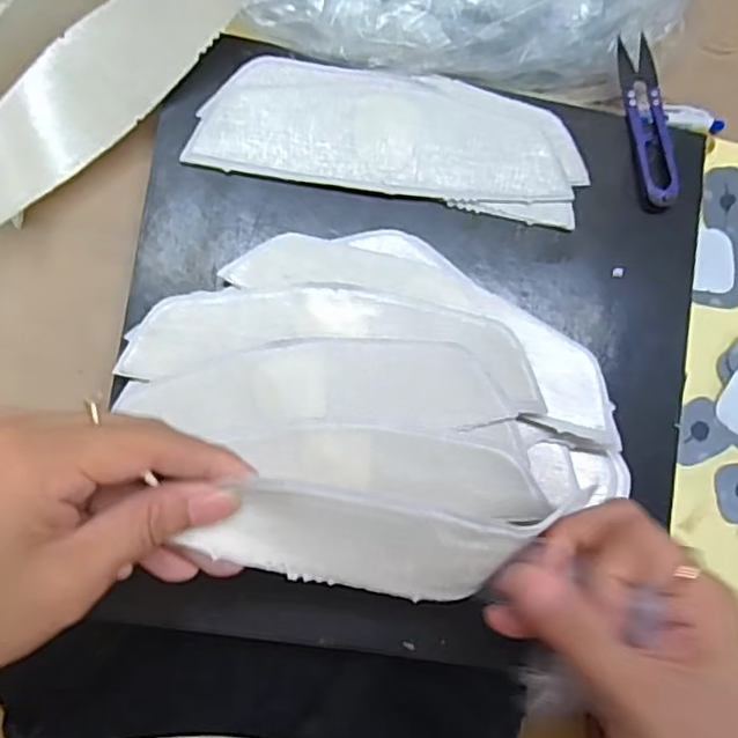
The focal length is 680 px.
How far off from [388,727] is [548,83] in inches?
16.25

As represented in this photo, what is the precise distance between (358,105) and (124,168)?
4.97 inches

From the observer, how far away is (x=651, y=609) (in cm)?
23.8

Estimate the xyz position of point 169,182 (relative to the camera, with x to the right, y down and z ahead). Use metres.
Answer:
(-0.103, -0.096, 0.348)

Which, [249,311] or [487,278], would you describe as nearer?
[249,311]

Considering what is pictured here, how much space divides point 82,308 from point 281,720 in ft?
0.853

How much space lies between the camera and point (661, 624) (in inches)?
9.31

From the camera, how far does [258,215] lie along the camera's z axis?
0.355 metres

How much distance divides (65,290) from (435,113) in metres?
0.217

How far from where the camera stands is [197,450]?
0.215 metres

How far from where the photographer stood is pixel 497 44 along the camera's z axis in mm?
366

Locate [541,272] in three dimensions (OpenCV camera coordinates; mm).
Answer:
(94, -53, 368)

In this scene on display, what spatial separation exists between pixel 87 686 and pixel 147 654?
0.039 m

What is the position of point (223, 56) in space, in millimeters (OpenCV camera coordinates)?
(-75, -162, 351)

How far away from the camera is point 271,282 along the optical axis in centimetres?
33.1

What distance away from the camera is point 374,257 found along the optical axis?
348mm

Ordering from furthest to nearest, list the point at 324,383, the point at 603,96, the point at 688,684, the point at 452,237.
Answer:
the point at 603,96
the point at 452,237
the point at 324,383
the point at 688,684

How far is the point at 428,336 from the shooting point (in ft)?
1.045

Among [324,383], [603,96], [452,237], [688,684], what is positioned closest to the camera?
[688,684]

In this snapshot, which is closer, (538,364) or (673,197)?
(538,364)

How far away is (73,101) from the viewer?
0.336 meters

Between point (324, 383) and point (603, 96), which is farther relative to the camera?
point (603, 96)

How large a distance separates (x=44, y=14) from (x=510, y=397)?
29.2cm
